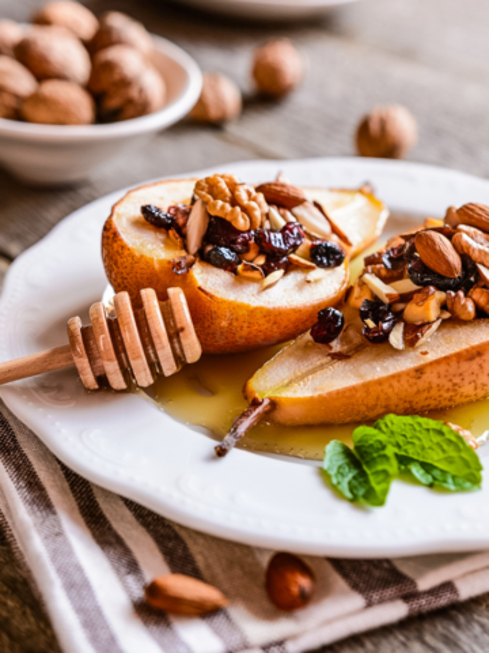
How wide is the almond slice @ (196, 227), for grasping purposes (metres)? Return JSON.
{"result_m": 0.006}
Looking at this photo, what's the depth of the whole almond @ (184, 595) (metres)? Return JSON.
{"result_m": 0.265}
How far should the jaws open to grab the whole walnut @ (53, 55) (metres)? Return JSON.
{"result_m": 0.029}
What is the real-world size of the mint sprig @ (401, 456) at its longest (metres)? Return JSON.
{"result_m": 0.042}
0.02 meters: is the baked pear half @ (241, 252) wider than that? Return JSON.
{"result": true}
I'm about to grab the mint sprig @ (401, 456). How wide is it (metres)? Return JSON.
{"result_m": 0.025}
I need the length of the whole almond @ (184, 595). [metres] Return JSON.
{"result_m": 0.021}
